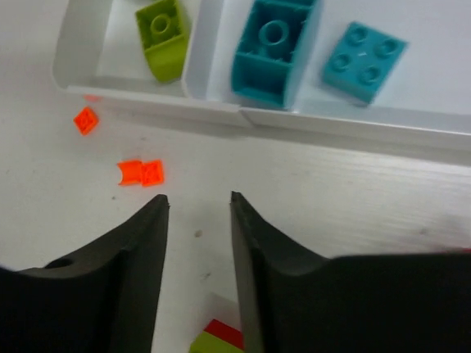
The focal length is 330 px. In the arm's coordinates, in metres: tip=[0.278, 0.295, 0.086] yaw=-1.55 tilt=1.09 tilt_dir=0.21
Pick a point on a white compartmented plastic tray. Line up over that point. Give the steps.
White compartmented plastic tray: at (415, 0)
Spot straight below the gripper: (235, 205)
Error right in the picture: about 0.111 m
Error up in the picture: about 0.113 m
Picture right, in the arm's axes = (cos(yaw), sin(yaw)) = (cos(-1.55), sin(-1.55)) = (0.021, -1.000)
Picture up, in the arm's axes = (-sin(yaw), cos(yaw)) = (1.000, 0.021)
Move = error right * picture right + error up * picture up = 0.111 * (0.021, -1.000) + 0.113 * (1.000, 0.021) = (0.115, -0.109) m
New position = tip + move = (0.278, 0.295) + (0.115, -0.109) = (0.393, 0.186) m
Distance to move = sqrt(0.115^2 + (-0.109)^2) = 0.158 m
Lined up to begin with (within 0.02 m)? 0.158 >= 0.02, so no
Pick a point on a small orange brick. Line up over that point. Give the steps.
Small orange brick: at (86, 119)
Spot straight below the gripper: (235, 205)
Error right in the picture: about -0.116 m
Error up in the picture: about 0.067 m
Picture right, in the arm's axes = (cos(yaw), sin(yaw)) = (cos(-1.55), sin(-1.55)) = (0.021, -1.000)
Picture up, in the arm's axes = (-sin(yaw), cos(yaw)) = (1.000, 0.021)
Move = error right * picture right + error up * picture up = -0.116 * (0.021, -1.000) + 0.067 * (1.000, 0.021) = (0.065, 0.117) m
New position = tip + move = (0.278, 0.295) + (0.065, 0.117) = (0.343, 0.412) m
Distance to move = sqrt(0.065^2 + 0.117^2) = 0.134 m
Lined up to begin with (within 0.02 m)? 0.134 >= 0.02, so no
